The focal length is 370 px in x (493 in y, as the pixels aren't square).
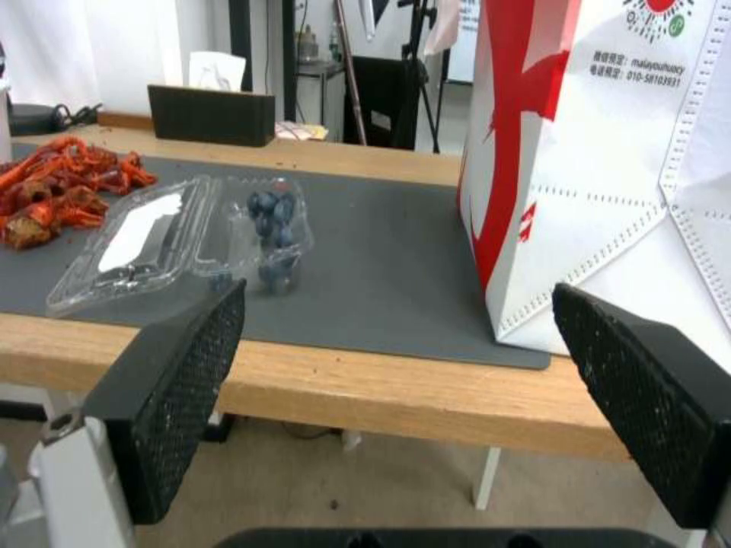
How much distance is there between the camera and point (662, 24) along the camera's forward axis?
213 mm

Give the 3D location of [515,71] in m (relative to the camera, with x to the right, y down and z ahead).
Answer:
(0.111, -0.116, 0.273)

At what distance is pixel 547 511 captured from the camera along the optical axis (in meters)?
1.079

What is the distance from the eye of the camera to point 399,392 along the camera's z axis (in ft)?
0.798

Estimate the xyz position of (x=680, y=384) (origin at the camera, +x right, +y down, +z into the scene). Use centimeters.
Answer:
(6.3, 1.6, 7.3)

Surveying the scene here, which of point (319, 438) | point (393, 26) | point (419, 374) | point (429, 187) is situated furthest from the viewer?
point (393, 26)

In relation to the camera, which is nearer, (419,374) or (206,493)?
(419,374)

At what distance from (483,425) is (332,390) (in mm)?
98

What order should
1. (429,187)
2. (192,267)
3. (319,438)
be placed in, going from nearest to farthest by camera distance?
(192,267)
(429,187)
(319,438)

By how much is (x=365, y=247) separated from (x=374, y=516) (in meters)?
0.821

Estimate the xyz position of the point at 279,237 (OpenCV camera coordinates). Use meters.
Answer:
(-0.086, -0.031, 0.370)

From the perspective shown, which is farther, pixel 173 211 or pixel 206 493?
pixel 206 493

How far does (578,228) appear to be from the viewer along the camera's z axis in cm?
25.2

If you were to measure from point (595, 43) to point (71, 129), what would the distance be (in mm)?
905

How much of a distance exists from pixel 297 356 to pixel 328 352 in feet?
0.074

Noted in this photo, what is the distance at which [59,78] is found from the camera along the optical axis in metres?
0.824

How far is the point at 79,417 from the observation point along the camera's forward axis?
0.217ft

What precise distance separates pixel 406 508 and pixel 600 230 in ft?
3.166

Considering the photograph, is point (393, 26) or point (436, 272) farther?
point (393, 26)

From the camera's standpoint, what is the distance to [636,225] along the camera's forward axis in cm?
24.9

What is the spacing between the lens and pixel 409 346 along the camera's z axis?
0.281 meters

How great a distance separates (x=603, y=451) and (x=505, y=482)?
1.025 m

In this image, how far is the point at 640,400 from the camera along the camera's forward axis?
8.3cm
